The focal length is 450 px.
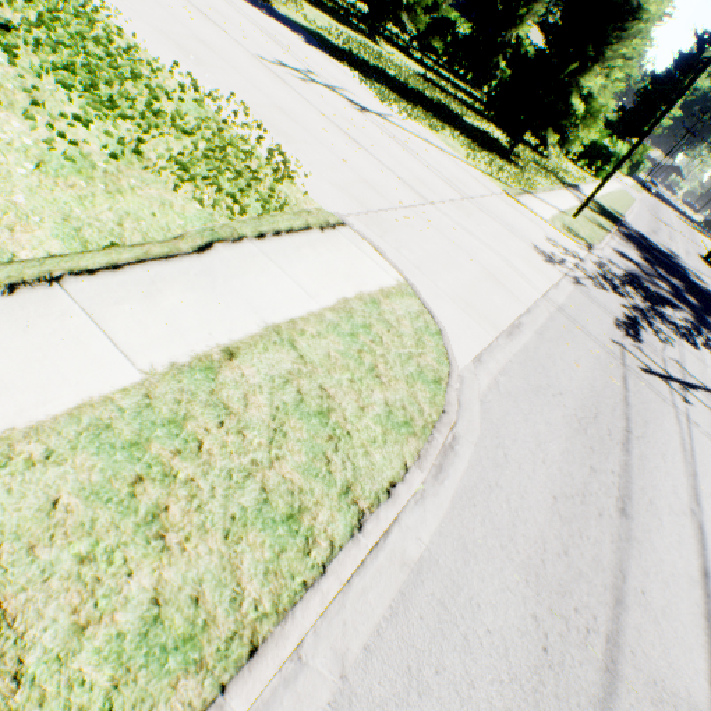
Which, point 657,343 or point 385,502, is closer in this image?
point 385,502

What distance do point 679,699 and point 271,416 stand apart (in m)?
4.43

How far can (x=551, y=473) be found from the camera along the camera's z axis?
517 centimetres

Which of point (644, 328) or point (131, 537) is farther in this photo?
point (644, 328)

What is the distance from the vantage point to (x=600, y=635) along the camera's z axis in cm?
384

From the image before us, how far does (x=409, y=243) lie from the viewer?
25.8 feet

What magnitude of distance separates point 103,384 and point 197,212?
294cm

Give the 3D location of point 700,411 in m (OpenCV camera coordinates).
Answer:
(7.56, 1.25, 9.40)

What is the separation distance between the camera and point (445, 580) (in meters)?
3.52

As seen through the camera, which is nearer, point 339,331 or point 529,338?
point 339,331

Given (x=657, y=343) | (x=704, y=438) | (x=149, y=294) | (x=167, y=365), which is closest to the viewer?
(x=167, y=365)

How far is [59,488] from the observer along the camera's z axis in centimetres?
263

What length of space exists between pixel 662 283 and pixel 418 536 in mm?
19611

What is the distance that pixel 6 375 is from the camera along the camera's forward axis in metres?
2.97

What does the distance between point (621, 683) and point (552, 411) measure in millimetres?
3351

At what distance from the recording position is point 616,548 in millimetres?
4786

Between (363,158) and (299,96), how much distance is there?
8.02ft

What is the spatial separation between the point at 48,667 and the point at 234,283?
344cm

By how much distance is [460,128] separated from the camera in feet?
63.7

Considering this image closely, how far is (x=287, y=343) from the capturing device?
445cm

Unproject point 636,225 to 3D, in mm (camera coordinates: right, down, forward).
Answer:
(18231, -8380, 28572)

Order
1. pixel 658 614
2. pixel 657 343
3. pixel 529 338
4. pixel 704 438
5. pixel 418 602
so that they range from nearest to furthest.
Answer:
pixel 418 602 → pixel 658 614 → pixel 529 338 → pixel 704 438 → pixel 657 343

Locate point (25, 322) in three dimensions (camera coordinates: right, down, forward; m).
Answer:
(-2.34, -0.22, 3.30)
